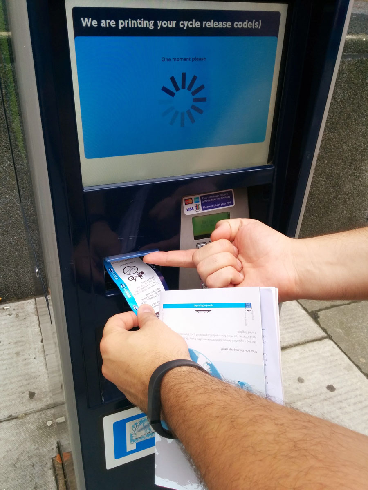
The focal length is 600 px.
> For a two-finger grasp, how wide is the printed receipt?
6.0 centimetres.
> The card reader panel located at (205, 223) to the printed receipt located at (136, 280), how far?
12.0 centimetres.
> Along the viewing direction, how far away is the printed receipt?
69.4 centimetres.
